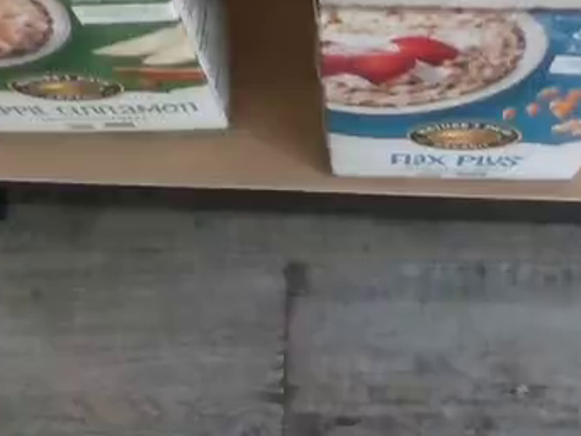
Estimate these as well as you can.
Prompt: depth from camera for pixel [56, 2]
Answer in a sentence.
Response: The distance between the lens and pixel [56, 2] is 376 mm.

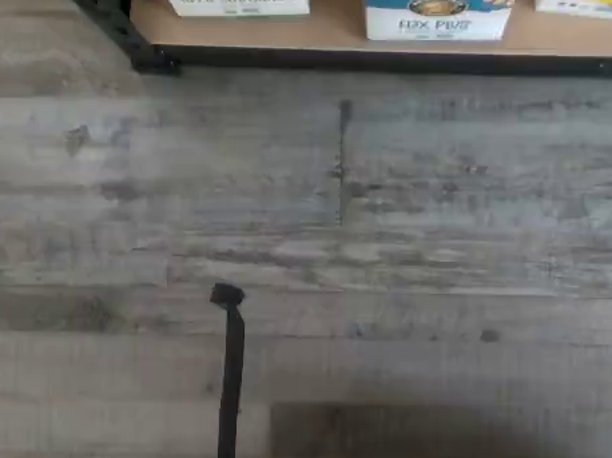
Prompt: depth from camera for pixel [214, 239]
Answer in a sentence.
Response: The distance between the lens and pixel [214, 239] is 846 mm.

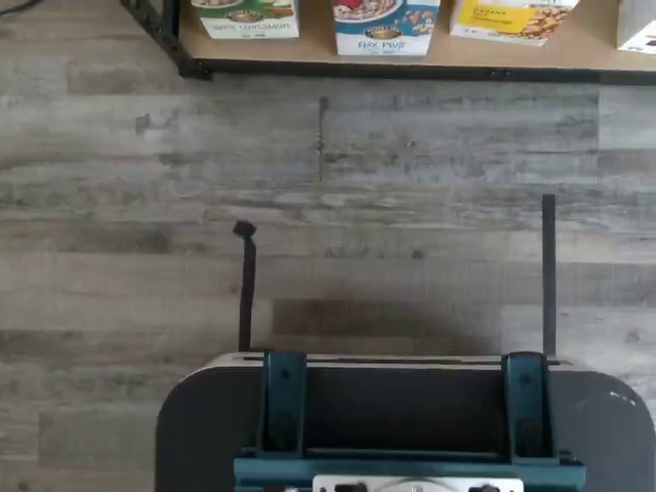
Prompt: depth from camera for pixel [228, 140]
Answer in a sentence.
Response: The distance between the lens and pixel [228, 140] is 968 mm.

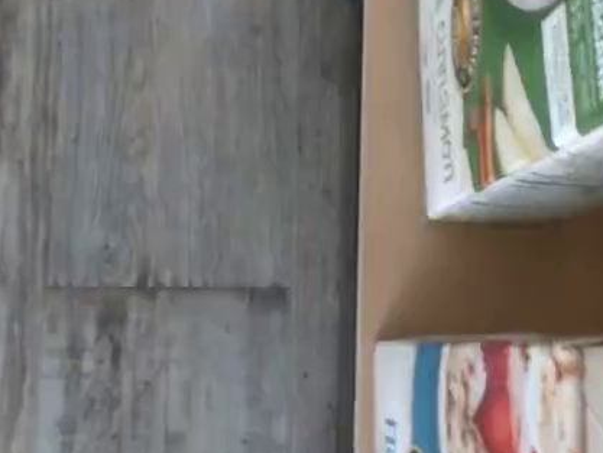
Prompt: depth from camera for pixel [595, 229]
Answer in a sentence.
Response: The distance between the lens and pixel [595, 229] is 407 mm.

